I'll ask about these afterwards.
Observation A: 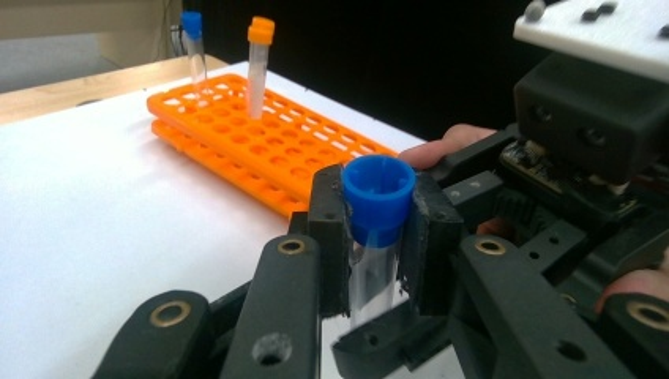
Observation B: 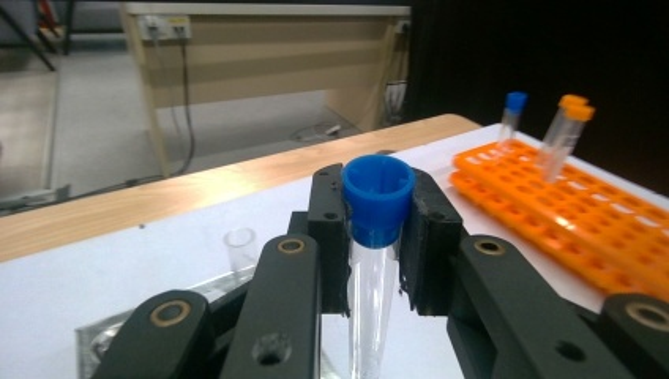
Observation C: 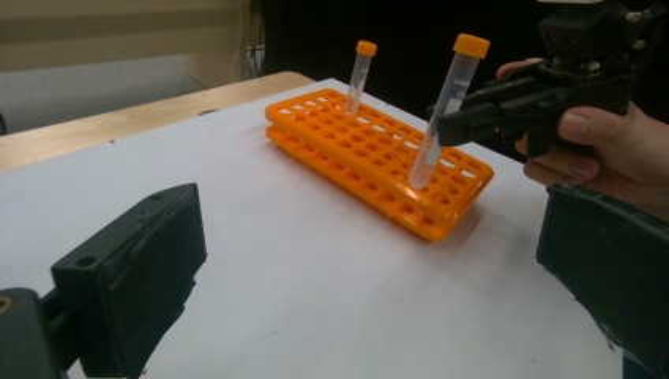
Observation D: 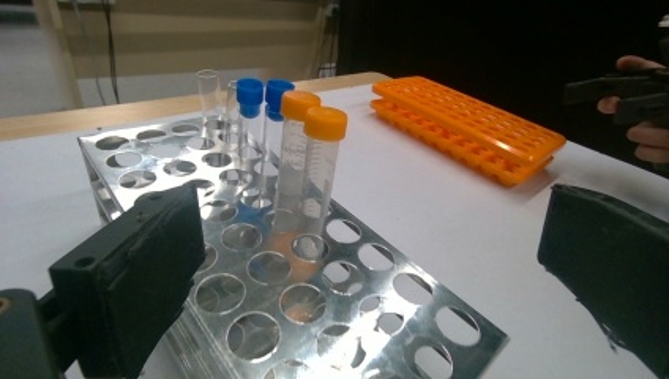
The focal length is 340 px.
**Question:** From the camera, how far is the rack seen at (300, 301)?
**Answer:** 0.142 m

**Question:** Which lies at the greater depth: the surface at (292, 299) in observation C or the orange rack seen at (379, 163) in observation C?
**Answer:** The orange rack seen at (379, 163) in observation C

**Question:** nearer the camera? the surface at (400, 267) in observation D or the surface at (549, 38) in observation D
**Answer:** The surface at (400, 267) in observation D

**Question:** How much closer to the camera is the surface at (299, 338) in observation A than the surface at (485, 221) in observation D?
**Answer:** 0.293 m

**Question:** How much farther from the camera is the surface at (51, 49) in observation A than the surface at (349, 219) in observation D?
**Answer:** 1.686 m

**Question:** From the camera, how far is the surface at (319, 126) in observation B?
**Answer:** 2.124 m

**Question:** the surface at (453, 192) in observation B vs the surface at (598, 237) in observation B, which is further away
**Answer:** The surface at (453, 192) in observation B

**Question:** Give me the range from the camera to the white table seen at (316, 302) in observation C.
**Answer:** 0.259 m

